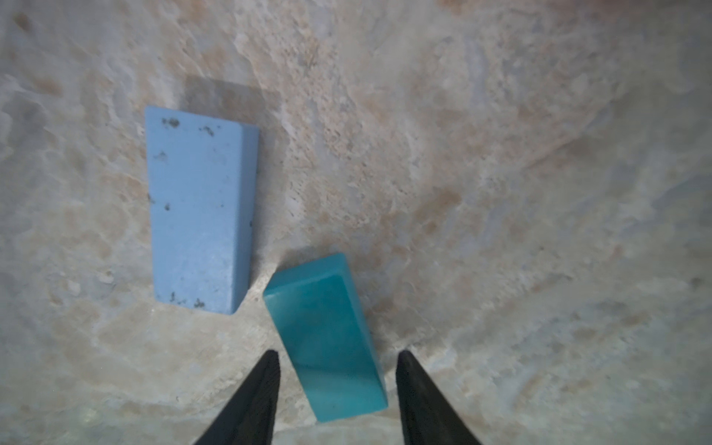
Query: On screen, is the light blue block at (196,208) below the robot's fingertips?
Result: no
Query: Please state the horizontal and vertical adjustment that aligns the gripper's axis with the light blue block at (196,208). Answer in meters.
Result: left 0.046 meters, up 0.057 meters
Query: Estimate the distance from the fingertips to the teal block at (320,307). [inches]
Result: 1.1 inches
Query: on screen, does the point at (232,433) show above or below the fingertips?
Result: below
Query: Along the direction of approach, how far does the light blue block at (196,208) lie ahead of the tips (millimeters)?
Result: 9 millimeters
